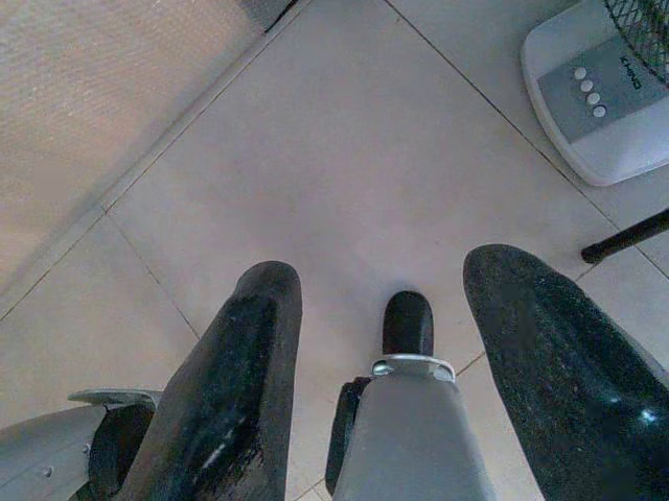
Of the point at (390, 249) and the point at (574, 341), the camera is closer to the point at (574, 341).
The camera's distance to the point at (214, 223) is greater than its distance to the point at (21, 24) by 27.9 centimetres.
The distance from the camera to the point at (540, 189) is 58.9 centimetres.
